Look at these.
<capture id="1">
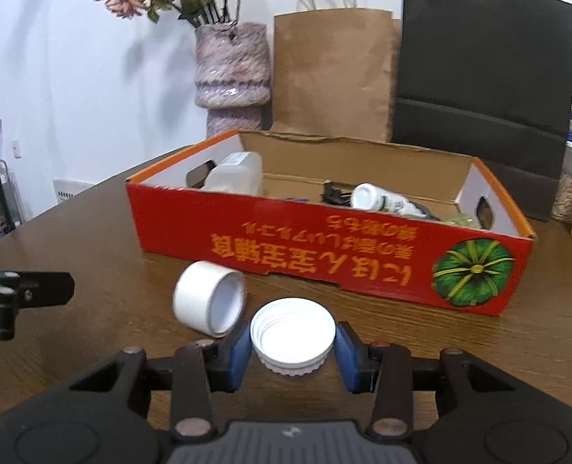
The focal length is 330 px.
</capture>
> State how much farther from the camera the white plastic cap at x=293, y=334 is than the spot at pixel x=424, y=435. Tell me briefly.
Depth difference is 8.7 cm.
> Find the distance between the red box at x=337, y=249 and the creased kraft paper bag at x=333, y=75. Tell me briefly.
I get 35.6 cm.
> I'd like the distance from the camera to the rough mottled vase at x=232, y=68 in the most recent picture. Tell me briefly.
I'd say 48.5 cm.
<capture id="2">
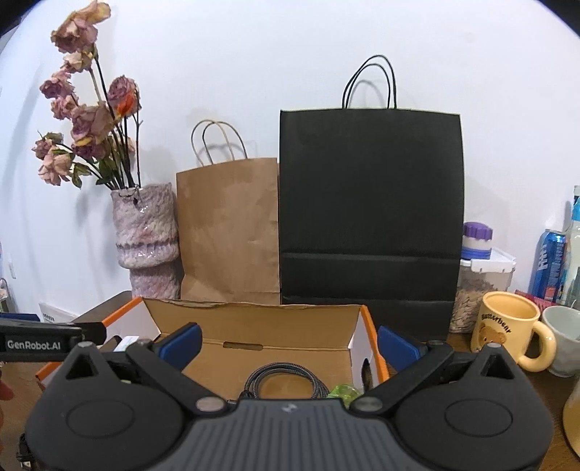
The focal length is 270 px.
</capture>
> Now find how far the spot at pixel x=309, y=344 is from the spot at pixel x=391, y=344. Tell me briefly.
Approximately 25.3 cm.
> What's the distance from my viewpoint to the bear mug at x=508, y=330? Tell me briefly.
24.9 cm or so.
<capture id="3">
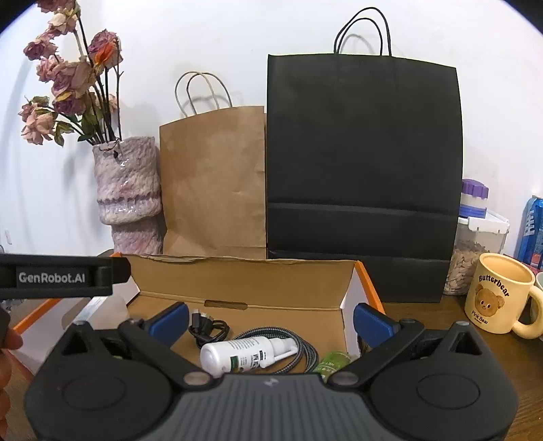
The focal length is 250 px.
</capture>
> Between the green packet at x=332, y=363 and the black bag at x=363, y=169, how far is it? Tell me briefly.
Straight line: 21.6 cm.
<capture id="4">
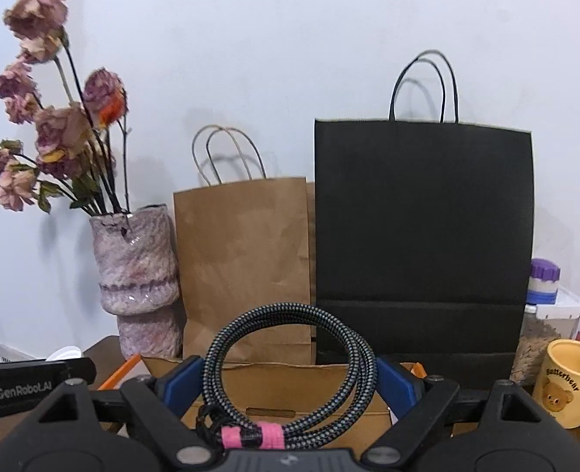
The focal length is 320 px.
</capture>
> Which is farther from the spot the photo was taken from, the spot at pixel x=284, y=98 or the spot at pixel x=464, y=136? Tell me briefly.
The spot at pixel x=284, y=98 is the more distant one.
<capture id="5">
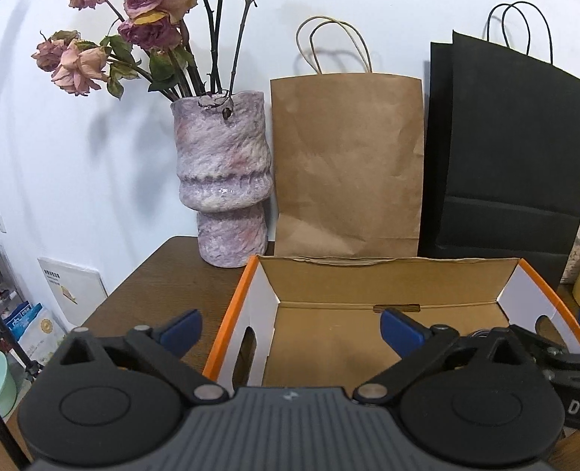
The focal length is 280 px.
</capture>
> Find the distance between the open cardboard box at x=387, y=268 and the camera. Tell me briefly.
28.7 cm, roughly.
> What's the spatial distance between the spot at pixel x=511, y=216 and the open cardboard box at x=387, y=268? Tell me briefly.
Best guess: 19.0 cm.
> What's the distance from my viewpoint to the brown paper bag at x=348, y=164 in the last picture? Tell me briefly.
Somewhere near 34.4 cm.
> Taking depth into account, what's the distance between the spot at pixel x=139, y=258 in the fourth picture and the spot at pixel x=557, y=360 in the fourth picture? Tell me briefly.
The distance is about 56.7 cm.
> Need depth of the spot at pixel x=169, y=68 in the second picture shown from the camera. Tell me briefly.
43.3 cm or so.
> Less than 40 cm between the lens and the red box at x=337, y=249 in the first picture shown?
yes
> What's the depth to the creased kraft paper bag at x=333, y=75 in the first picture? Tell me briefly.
It's about 47.6 cm away.
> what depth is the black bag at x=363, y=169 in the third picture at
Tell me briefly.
27.7 cm from the camera.
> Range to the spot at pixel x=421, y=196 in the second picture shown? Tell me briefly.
Roughly 31.1 cm from the viewpoint.
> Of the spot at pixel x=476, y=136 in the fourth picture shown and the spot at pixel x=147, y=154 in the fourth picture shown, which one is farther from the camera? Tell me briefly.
Farther: the spot at pixel x=147, y=154 in the fourth picture shown
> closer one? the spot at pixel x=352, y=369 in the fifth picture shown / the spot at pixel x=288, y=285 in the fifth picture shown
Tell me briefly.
The spot at pixel x=352, y=369 in the fifth picture shown is closer to the camera.
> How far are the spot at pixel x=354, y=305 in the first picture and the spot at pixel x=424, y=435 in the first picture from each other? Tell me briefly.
Just about 18.7 cm.
